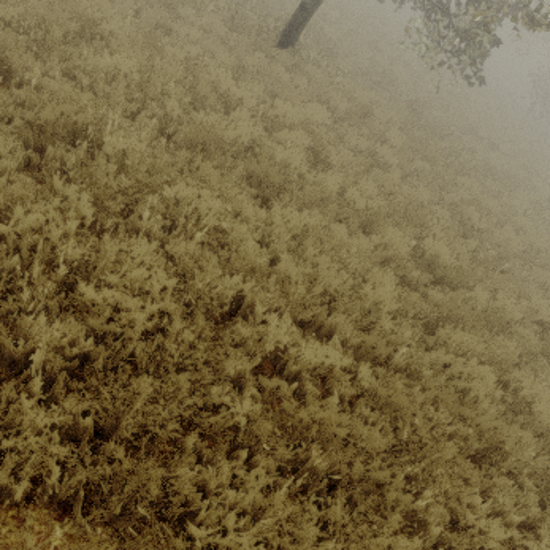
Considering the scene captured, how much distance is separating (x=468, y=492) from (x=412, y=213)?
542 cm

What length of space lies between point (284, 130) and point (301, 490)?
6389 mm

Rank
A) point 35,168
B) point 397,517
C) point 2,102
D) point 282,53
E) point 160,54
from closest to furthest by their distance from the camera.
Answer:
point 397,517, point 2,102, point 35,168, point 160,54, point 282,53

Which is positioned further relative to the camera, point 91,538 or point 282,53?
point 282,53

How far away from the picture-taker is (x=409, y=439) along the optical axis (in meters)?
4.63

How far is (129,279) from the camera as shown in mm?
4078

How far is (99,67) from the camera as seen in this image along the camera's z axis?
7045 millimetres

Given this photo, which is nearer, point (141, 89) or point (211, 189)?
point (211, 189)

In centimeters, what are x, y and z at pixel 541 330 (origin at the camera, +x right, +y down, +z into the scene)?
(462, 101, 911)

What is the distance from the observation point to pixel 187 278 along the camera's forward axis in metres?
4.73

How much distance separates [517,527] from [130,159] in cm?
568

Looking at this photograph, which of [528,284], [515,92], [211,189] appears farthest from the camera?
[515,92]

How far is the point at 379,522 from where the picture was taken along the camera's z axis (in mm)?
3843

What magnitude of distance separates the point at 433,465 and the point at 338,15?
74.8 feet

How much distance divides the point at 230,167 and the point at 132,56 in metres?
2.12

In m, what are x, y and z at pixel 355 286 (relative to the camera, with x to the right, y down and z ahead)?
(1.03, 0.17, 6.67)

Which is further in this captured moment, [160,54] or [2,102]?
[160,54]

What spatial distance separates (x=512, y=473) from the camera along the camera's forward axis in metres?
5.76

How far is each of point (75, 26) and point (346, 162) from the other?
506 centimetres

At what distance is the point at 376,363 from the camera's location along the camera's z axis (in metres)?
6.01

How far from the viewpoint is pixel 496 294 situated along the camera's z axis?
357 inches

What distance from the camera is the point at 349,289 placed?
6.71 meters

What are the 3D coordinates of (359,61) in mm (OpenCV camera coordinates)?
(2728, -7023, 17842)
